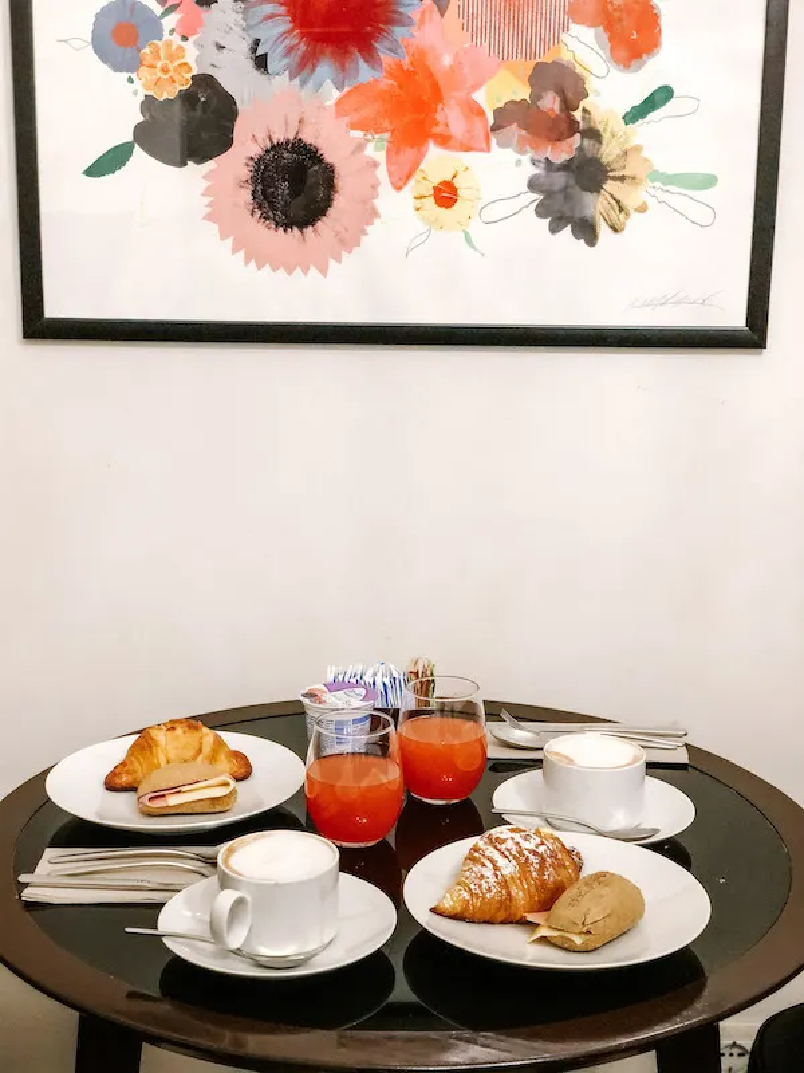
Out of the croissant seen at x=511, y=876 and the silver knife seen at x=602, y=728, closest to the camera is the croissant.
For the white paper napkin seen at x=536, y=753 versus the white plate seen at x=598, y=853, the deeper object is the white paper napkin.
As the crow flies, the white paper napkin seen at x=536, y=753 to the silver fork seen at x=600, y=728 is 0.07 m.
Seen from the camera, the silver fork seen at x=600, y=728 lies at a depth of 1.47 m.
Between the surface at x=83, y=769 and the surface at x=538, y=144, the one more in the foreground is the surface at x=83, y=769.
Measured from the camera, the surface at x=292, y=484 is 1.78 m away.
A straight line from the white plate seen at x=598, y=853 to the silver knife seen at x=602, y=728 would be 0.28 m long.
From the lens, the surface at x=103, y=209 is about 1.70 m away.
